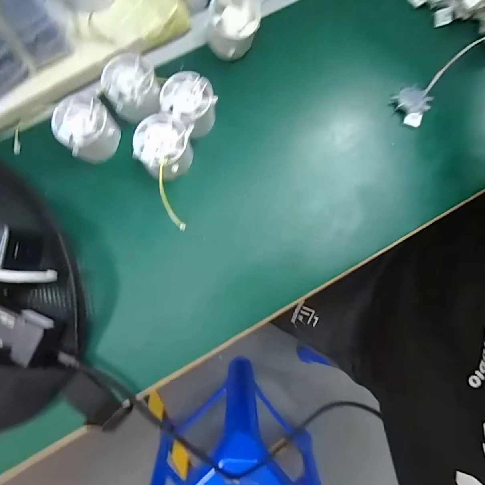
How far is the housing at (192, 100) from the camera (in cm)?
29.7
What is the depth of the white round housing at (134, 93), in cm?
29.6
